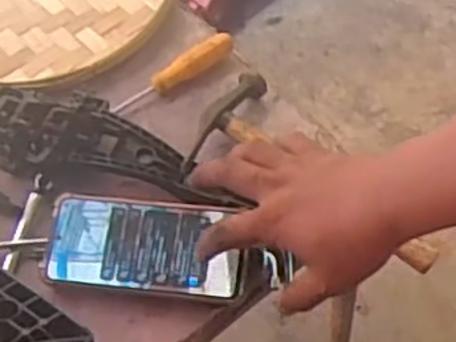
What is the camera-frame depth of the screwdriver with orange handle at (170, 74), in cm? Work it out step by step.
Opposite edges: (114, 113), (231, 38)
Actual size across the line of sight ~ 13.0 cm
Size in the image = sqrt((231 - 114)**2 + (113 - 38)**2) = 139 px
Focal length ~ 820 px
Depth = focal length * actual size / size in the image = 820 * 13.0 / 139 = 76.7 cm
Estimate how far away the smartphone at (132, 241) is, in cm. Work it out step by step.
Opposite edges: (48, 236), (241, 255)
Actual size across the line of sight ~ 15.5 cm
Size in the image = sqrt((241 - 48)**2 + (255 - 236)**2) = 194 px
Depth = focal length * actual size / size in the image = 820 * 15.5 / 194 = 65.5 cm
